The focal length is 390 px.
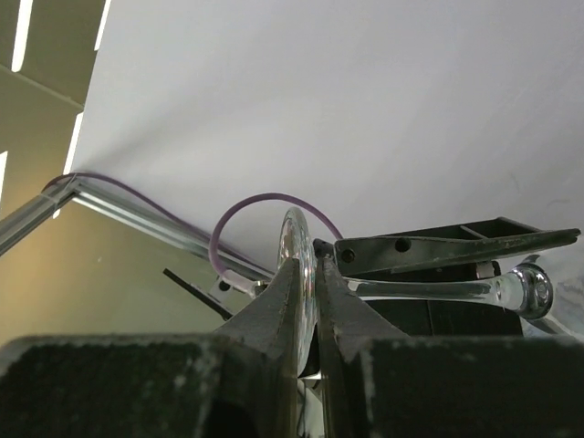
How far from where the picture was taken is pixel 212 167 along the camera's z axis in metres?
0.720

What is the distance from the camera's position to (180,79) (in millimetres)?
645

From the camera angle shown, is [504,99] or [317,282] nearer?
[317,282]

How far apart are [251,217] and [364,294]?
0.552 metres

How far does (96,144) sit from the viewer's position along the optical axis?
719 mm

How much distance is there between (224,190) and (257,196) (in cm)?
6.5

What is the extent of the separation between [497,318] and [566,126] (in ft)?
1.833

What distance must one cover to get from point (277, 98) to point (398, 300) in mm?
489

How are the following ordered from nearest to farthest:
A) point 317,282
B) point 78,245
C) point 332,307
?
point 332,307, point 317,282, point 78,245

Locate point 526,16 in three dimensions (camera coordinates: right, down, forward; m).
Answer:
(0.339, -0.292, 0.546)

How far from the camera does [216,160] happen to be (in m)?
0.711

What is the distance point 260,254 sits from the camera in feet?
2.654

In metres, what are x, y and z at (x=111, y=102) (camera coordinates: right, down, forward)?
(-0.305, -0.197, 0.677)

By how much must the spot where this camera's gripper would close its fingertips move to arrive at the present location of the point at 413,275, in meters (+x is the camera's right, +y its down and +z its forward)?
(0.064, 0.015, 0.076)

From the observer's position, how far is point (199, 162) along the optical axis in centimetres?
71.7

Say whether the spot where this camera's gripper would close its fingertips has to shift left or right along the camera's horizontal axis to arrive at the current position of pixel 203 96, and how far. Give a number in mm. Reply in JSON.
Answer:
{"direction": "left", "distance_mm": 151}

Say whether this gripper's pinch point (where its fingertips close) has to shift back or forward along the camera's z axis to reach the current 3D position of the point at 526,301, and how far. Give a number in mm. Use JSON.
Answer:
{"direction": "forward", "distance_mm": 65}

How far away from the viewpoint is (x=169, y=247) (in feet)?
2.766

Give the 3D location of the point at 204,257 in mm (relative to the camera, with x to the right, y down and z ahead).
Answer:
(-175, 78, 799)

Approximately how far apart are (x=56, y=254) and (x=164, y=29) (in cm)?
61.3

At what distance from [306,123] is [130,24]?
30.8cm

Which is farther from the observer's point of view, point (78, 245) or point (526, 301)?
point (78, 245)

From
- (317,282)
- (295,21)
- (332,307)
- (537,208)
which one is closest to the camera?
(332,307)

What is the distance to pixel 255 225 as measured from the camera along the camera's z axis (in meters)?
0.774

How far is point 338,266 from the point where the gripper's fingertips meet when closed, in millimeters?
84

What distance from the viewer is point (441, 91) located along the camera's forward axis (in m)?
0.610
